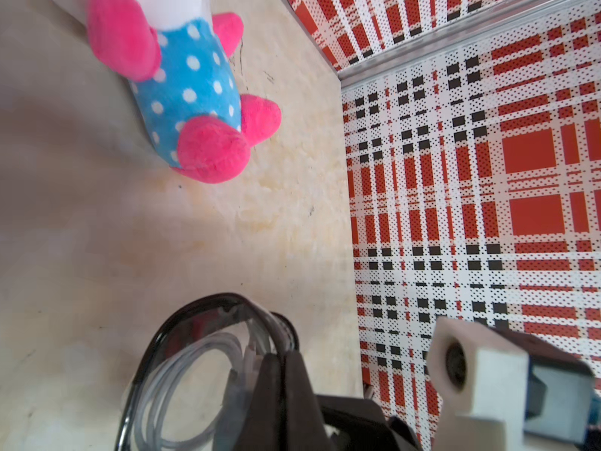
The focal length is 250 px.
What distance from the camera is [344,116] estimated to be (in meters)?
0.698

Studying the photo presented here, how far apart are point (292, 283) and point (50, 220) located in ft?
0.891

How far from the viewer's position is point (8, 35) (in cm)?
12.1

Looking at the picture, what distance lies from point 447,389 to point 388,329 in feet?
1.839

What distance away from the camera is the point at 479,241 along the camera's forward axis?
1.824ft

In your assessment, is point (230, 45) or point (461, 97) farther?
point (461, 97)

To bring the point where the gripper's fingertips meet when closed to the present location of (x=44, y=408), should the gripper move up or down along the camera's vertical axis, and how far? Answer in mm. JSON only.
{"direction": "down", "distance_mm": 42}

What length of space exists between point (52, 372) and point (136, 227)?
0.088 m

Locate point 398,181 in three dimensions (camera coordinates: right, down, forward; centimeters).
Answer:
(23.4, -10.0, 63.3)

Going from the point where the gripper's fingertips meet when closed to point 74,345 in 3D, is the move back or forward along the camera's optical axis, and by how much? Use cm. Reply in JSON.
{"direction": "forward", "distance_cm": 4.2}

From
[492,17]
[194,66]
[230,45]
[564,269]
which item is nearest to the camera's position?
[194,66]

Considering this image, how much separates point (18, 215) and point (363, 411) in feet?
0.713

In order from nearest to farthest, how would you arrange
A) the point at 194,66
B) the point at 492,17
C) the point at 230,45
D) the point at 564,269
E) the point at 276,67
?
the point at 194,66 < the point at 230,45 < the point at 276,67 < the point at 564,269 < the point at 492,17

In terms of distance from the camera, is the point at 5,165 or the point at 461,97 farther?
the point at 461,97

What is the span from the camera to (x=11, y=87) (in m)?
0.121

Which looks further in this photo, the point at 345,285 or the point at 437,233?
the point at 437,233

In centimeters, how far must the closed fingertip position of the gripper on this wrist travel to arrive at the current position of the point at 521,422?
9.2

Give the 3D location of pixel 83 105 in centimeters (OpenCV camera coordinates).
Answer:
(-13.8, -7.1, 14.9)

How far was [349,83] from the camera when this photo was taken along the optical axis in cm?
67.4

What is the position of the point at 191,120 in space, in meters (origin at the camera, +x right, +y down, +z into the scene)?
(-0.069, -0.062, 0.153)

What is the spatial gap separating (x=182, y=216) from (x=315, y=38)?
1.706 feet

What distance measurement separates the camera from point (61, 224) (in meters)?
0.135

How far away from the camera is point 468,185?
1.859 ft

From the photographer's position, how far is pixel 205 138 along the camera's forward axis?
0.149m

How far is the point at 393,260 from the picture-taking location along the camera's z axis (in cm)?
63.4

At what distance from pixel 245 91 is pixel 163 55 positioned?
16.5 cm

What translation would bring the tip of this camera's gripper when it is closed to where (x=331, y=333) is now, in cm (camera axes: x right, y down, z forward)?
(6.2, 13.1, 36.5)
